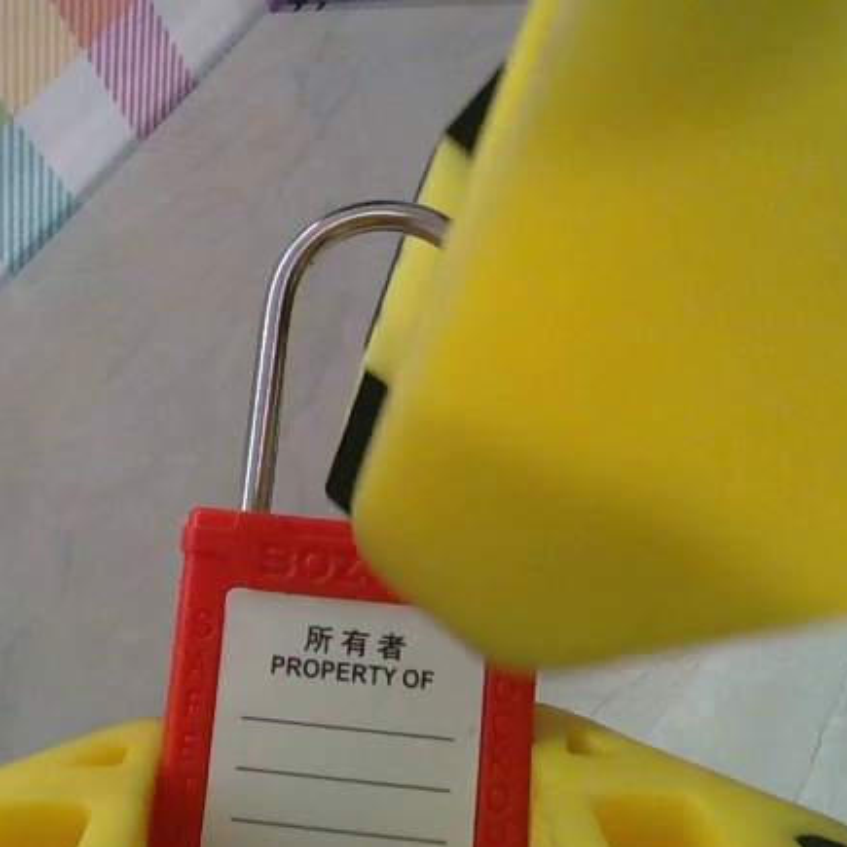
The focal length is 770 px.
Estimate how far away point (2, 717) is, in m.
0.380
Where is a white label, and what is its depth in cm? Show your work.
Location: (343, 783)
Edge pixels: (213, 741), (477, 769)
Apparent size = sqrt((477 - 213)^2 + (769 - 741)^2) = 265 px
True size: about 2.6 cm
Depth = focal length * true size / apparent size = 770 * 2.6 / 265 = 7.6 cm
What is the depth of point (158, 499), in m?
0.427
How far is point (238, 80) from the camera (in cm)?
68.4
